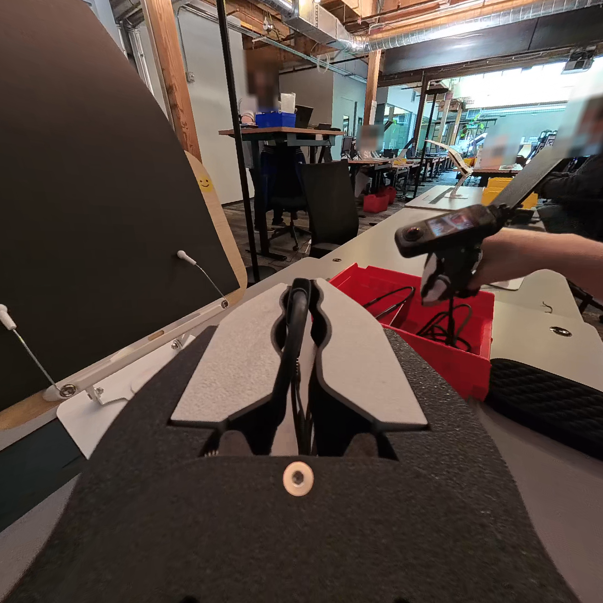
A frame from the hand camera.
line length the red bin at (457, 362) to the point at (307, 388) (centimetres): 22.1
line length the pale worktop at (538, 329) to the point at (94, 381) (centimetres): 77.3
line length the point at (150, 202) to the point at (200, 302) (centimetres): 14.2
